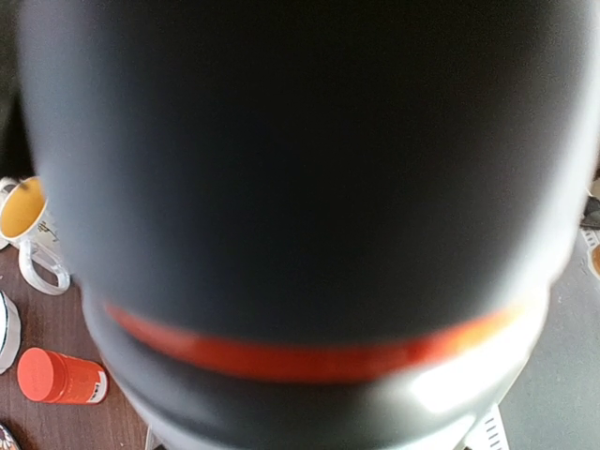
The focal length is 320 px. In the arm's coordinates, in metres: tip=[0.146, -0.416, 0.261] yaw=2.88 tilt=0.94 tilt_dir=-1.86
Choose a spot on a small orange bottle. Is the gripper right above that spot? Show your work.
Small orange bottle: at (52, 377)
Spot straight below the gripper: (302, 398)
Offset right in the picture ≈ -0.226 m
Offset up in the picture ≈ -0.015 m, ignoring height (the point only appears above the landing spot because of the viewpoint)
Picture right, in the arm's axes = (cos(yaw), sin(yaw)) = (cos(2.88), sin(2.88)) = (-0.966, 0.259)
Picture up, in the arm's axes = (-sin(yaw), cos(yaw)) = (-0.259, -0.966)
Move = offset right * picture right + offset up * picture up = -0.226 * (-0.966, 0.259) + (-0.015) * (-0.259, -0.966) = (0.222, -0.044) m
Goal = tip + move = (0.146, -0.416) + (0.222, -0.044) = (0.368, -0.460) m
Length of the move = sqrt(0.222^2 + (-0.044)^2) = 0.226 m
Lined up (within 0.02 m)? 0.226 >= 0.02, so no
